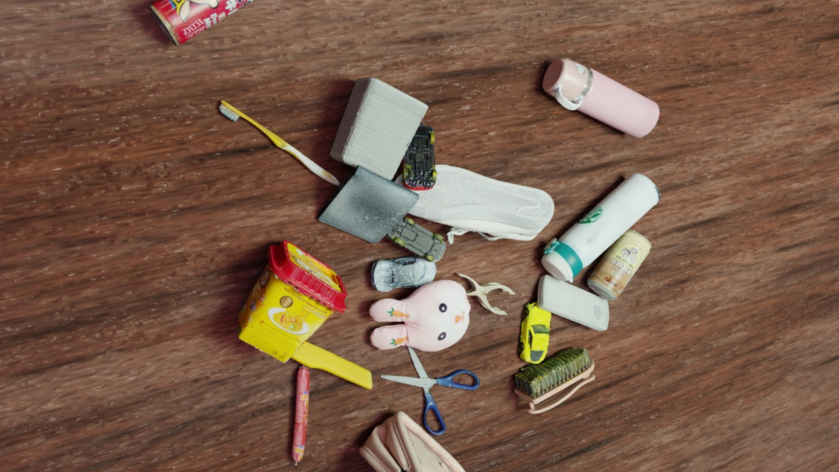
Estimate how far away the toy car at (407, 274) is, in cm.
89.8
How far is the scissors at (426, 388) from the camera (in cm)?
95.6
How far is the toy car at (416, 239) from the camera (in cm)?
88.6
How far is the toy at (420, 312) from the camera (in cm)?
90.5
